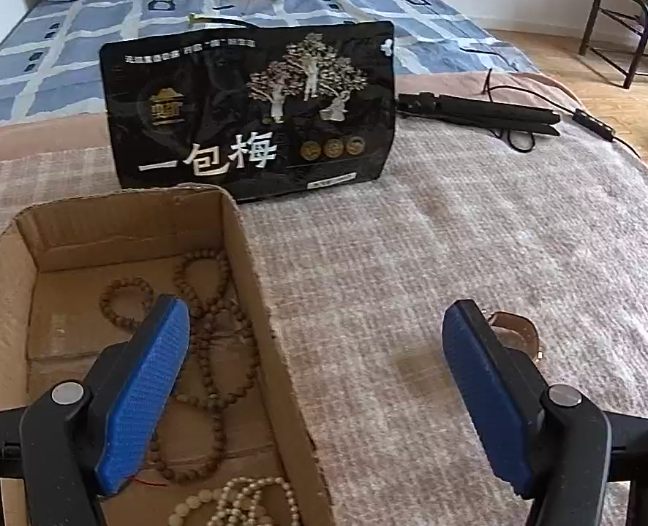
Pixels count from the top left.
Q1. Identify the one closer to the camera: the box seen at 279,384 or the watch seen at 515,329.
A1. I'd say the box.

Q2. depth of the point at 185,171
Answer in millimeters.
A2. Looks like 333 mm.

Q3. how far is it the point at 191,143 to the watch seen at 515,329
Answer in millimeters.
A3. Roughly 277 mm.

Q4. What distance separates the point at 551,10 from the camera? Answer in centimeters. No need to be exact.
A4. That's 170 cm.

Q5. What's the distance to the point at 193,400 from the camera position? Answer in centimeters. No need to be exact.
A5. Somewhere near 25 cm.

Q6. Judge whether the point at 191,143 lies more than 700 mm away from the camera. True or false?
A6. false

